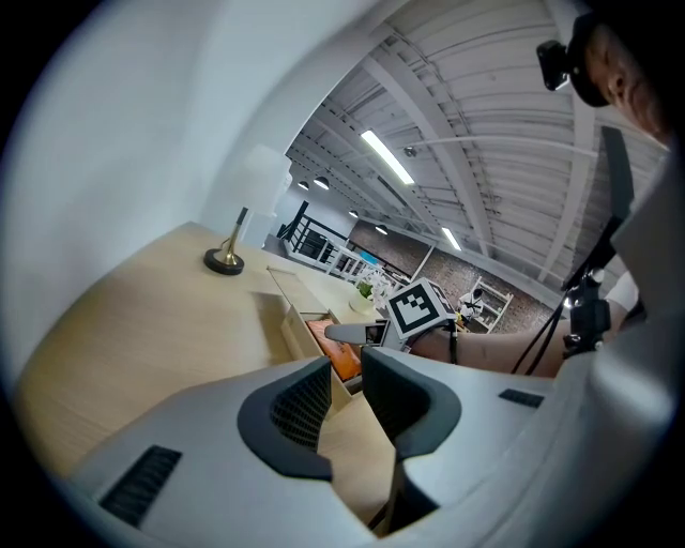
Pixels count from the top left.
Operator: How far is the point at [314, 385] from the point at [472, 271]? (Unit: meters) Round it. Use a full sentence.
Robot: The direct distance between the point at [314, 385] and the point at [472, 271] works out to 4.9 m.
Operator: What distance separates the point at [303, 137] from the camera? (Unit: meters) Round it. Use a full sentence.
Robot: The camera sees the point at [303, 137] at a depth of 3.4 m.
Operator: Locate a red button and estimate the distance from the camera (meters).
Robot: I can't find the red button in this picture.
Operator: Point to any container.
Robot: [288, 295]
